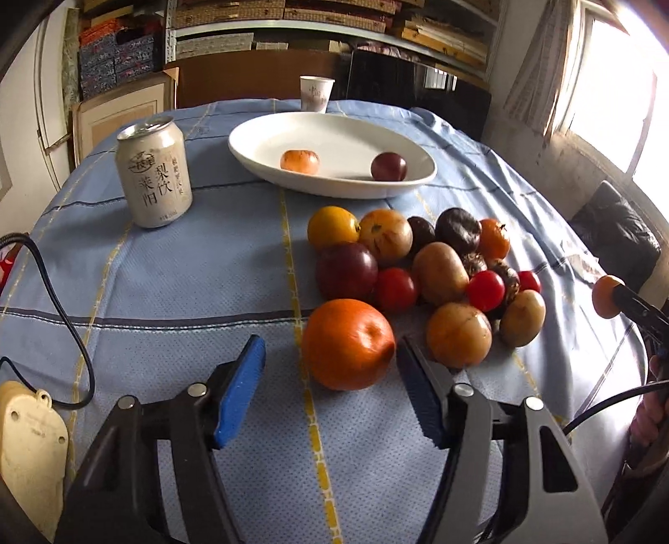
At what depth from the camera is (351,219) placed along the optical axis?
18.1 cm

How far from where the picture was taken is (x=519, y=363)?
150 mm

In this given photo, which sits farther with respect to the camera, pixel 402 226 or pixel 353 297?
pixel 402 226

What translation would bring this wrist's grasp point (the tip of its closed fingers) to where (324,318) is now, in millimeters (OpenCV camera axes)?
(-3, -16, -15)

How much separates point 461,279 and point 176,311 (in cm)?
18.9

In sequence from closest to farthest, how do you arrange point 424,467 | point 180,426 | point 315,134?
point 180,426 → point 424,467 → point 315,134

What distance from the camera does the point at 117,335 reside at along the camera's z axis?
12.5 centimetres

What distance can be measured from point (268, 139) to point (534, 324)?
0.365 meters

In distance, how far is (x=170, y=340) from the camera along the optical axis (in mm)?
133

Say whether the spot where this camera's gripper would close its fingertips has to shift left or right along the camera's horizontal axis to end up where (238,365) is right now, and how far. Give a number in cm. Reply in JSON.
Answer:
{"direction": "left", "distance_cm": 3.5}

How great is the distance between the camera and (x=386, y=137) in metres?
0.354

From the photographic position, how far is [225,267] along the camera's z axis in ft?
0.581

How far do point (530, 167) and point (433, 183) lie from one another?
1.453 meters

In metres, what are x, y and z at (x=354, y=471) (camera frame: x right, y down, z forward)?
(0.011, 0.095, 0.098)

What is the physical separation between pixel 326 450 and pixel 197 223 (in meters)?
0.202

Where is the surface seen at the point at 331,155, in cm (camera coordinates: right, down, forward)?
(0.1, -16.0, 31.7)

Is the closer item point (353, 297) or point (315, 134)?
point (353, 297)

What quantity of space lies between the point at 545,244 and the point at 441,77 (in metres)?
1.353

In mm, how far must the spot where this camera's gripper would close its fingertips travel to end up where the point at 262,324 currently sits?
47

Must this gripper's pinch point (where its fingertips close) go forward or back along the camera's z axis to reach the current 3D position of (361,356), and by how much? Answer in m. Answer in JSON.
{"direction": "back", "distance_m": 0.025}

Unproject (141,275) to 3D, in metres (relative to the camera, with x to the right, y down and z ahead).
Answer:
(-0.146, -0.001, 0.159)

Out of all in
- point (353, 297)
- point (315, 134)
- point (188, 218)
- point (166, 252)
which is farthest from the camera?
point (315, 134)

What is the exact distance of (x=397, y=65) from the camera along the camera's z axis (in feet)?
3.158

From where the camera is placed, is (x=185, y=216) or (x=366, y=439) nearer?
(x=366, y=439)

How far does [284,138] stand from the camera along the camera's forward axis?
12.90 inches

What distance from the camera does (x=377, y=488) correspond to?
9.1cm

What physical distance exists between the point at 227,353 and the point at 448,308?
0.438 feet
